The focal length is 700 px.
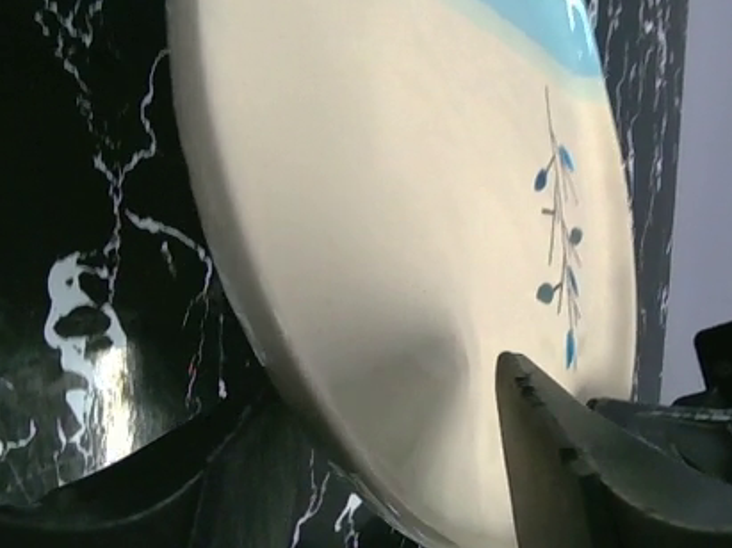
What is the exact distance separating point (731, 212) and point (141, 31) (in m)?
0.57

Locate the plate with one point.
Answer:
[396, 153]

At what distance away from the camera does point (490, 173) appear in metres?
0.18

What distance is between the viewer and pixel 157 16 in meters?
0.23

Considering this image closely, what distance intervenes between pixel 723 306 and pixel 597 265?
47.7cm

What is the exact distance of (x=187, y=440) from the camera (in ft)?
0.32

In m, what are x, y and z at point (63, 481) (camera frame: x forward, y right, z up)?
(0.221, -0.094, -0.065)

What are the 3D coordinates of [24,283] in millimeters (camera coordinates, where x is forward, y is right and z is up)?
(207, -98, -3)

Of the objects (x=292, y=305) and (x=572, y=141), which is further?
(x=572, y=141)

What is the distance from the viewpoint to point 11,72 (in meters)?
0.20

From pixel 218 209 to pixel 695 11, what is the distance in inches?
26.05

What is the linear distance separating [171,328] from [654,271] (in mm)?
492

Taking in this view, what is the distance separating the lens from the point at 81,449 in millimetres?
224

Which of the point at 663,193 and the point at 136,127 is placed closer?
the point at 136,127

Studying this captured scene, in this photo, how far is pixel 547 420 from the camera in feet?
0.33

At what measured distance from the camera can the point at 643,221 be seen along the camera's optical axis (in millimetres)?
579

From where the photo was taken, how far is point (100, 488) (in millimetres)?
78

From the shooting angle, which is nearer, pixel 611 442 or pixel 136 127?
pixel 611 442
